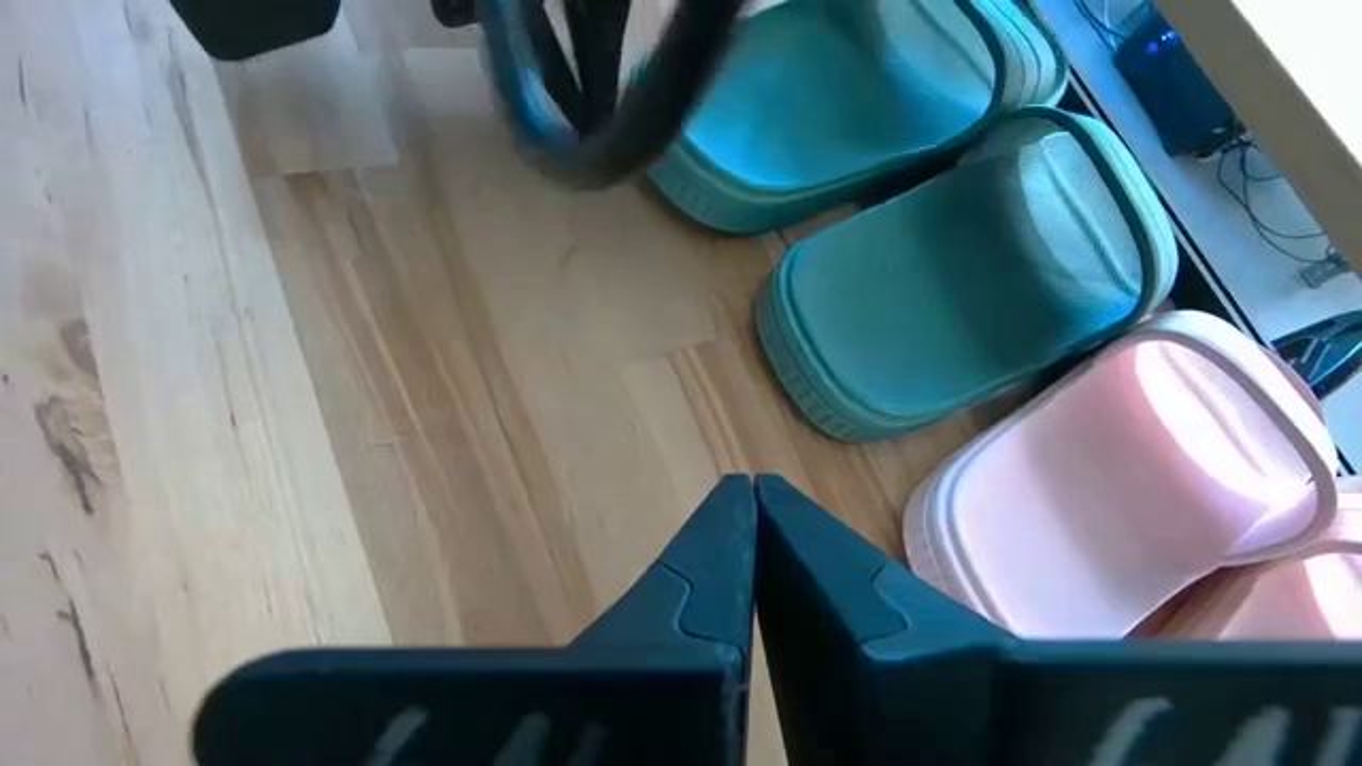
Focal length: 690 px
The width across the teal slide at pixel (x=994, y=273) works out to 89 millimeters.
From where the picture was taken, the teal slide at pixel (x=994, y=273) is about 287 millimeters away.
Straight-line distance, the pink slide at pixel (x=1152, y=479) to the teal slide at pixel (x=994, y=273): 101 millimeters.
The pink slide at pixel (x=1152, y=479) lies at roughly 263 millimeters from the camera.
